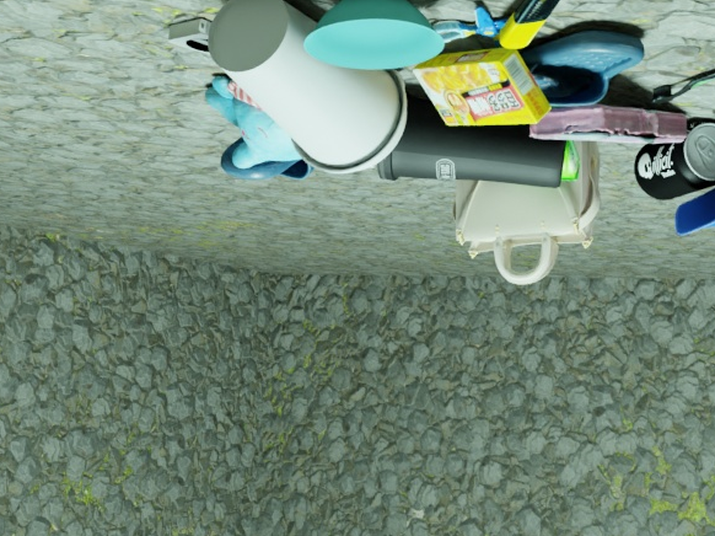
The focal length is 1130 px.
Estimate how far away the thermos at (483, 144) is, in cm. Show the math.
Edge pixels: (405, 126), (561, 184)
True size parallel to the image plane ≈ 19.1 cm
Size in pixels = √((561 - 405)² + (184 - 126)²) = 166 px
Depth = focal length × true size / size in pixels = 1130 × 19.1 / 166 = 130.0 cm
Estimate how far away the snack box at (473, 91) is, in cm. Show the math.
Edge pixels: (412, 70), (550, 109)
True size parallel to the image plane ≈ 14.3 cm
Size in pixels = √((550 - 412)² + (109 - 70)²) = 143 px
Depth = focal length × true size / size in pixels = 1130 × 14.3 / 143 = 113.0 cm
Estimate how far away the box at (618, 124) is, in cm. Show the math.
Edge pixels: (531, 125), (688, 132)
True size parallel to the image plane ≈ 17.6 cm
Size in pixels = √((688 - 531)² + (132 - 125)²) = 157 px
Depth = focal length × true size / size in pixels = 1130 × 17.6 / 157 = 126.7 cm
